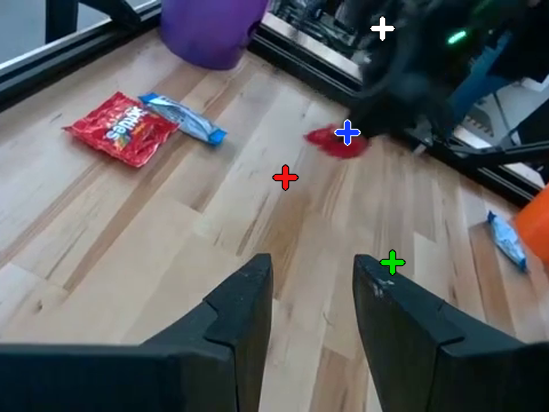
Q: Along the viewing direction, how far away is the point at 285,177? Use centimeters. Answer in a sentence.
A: Looking through the camera, the point at 285,177 is about 40.7 cm away.
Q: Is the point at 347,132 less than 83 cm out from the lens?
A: Yes.
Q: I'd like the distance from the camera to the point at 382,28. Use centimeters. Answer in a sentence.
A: The point at 382,28 has a depth from the camera of 30.4 cm.
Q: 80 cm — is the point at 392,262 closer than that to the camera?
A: Yes.
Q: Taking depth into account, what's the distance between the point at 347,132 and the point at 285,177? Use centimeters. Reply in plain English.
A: Straight-line distance, the point at 347,132 to the point at 285,177: 8.4 cm.
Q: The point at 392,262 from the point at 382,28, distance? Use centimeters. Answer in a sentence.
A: The distance from the point at 392,262 to the point at 382,28 is 22.6 cm.
